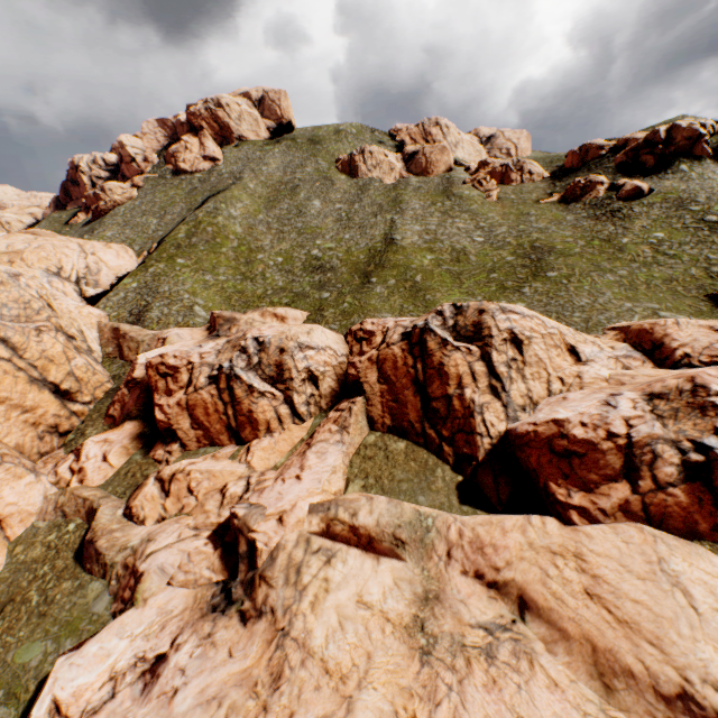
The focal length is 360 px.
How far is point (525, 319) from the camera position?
26859 mm

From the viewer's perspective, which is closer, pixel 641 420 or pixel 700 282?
pixel 641 420

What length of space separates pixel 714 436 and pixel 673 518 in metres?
4.28

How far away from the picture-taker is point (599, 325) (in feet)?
104

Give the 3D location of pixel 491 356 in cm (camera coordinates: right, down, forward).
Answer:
(924, -19, 2495)

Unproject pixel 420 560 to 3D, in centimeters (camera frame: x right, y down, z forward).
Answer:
(316, 1040, 1855)

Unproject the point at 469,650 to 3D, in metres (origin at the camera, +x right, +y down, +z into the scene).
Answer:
(4.29, 11.31, 13.95)

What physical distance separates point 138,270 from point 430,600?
186ft

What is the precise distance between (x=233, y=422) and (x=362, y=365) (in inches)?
444

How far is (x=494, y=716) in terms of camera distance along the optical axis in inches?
446

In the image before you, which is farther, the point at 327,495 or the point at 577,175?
the point at 577,175

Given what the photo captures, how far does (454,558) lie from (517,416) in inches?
394

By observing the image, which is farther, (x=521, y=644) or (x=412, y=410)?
(x=412, y=410)

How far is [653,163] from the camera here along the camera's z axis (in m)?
51.8

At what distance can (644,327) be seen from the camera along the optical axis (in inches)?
1070

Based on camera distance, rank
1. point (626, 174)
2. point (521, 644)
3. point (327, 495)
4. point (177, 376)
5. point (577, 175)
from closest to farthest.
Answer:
1. point (521, 644)
2. point (327, 495)
3. point (177, 376)
4. point (626, 174)
5. point (577, 175)

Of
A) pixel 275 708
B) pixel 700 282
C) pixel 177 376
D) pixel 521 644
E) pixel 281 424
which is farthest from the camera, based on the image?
pixel 700 282

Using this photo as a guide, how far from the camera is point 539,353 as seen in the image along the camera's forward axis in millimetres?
25609

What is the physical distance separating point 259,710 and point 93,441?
2683 centimetres

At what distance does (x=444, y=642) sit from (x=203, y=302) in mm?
44993

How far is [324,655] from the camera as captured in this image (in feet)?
45.2

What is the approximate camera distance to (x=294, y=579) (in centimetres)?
1697

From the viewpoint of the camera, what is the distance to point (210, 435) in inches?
1144
